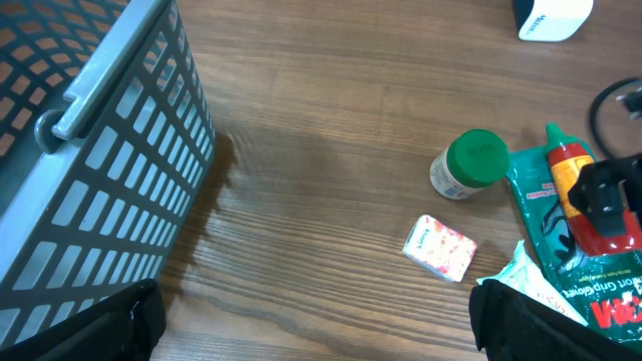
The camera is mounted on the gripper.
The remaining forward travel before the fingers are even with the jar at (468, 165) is 10.6 in.
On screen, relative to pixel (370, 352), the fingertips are higher.
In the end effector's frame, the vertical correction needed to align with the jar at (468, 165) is 2.9 in down.
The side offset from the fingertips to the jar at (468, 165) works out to 6.6 in to the right.
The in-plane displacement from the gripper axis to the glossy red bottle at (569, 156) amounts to 12.1 in to the right and 3.0 in down.
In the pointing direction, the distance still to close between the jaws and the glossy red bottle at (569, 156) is 11.9 in.
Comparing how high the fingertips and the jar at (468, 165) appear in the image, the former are lower.
